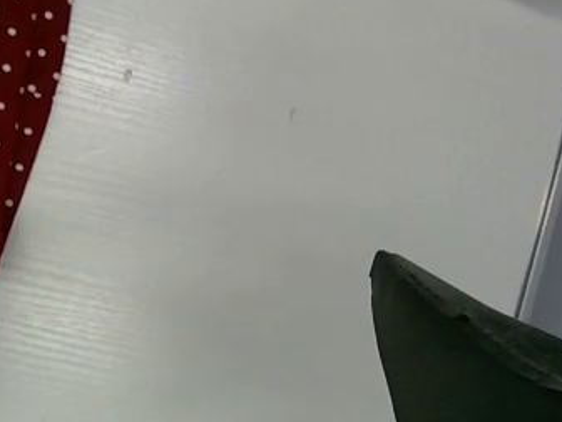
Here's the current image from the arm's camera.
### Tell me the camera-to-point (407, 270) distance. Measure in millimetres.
131 mm.

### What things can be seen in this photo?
There is a white table, some red polka-dot fabric, a dark gripper part and a grey edge on the right.

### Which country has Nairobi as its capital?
Nairobi is the capital of Kenya.

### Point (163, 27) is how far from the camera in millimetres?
313 mm, roughly.

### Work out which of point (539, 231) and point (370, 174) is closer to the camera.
Point (370, 174) is in front.

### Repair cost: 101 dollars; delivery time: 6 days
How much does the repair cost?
The repair costs 101 dollars.

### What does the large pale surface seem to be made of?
White-painted or white-coated wood

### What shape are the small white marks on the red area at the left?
They are small and round.

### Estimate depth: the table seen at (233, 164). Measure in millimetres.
Roughly 341 mm from the viewpoint.

